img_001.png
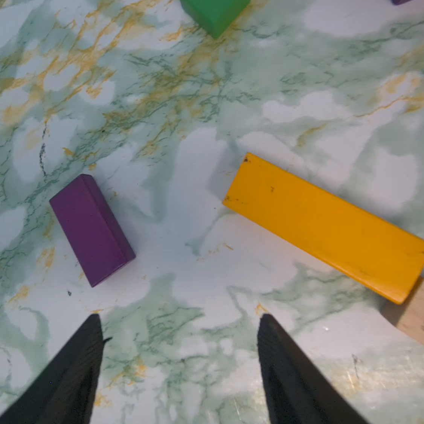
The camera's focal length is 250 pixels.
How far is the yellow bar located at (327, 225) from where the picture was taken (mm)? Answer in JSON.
{"estimate_mm": 122}
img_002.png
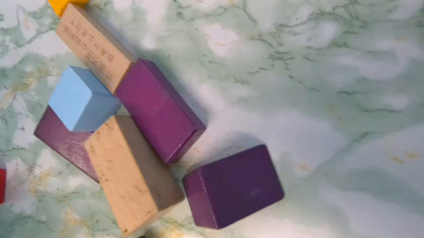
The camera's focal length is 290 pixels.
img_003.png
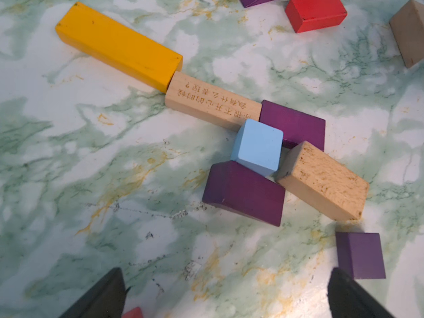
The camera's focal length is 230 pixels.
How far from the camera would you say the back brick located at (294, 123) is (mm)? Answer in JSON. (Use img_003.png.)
{"estimate_mm": 193}
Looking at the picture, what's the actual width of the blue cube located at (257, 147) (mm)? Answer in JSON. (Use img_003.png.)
{"estimate_mm": 34}
